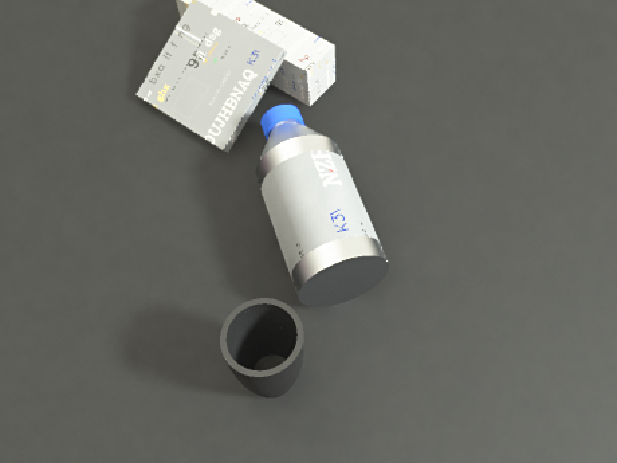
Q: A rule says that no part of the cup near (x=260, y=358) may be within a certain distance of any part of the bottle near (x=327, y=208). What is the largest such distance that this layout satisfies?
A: ~0.8 inches
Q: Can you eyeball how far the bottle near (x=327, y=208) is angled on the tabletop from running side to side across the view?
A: ~72°
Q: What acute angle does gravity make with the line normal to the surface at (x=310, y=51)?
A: ~0°
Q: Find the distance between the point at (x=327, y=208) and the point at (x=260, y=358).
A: ~4.2 inches
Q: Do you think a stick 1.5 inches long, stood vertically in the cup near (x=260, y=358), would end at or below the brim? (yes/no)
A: yes
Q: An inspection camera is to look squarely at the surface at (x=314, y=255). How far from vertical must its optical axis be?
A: ~30°
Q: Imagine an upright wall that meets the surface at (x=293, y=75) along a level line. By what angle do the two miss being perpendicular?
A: ~90°
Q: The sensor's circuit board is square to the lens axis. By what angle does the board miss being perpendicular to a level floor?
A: ~60°
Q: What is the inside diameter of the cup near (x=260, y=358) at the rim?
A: ~1.6 inches
